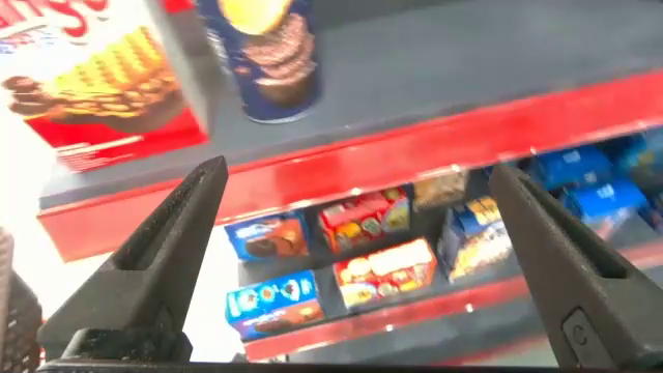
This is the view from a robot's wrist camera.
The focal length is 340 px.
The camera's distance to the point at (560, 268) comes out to 9 centimeters.
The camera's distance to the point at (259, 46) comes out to 19 centimeters.
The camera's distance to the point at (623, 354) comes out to 7 centimeters.
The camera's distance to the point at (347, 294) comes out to 50 centimeters.
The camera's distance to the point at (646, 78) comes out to 24 centimeters.
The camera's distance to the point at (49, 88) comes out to 18 centimeters.
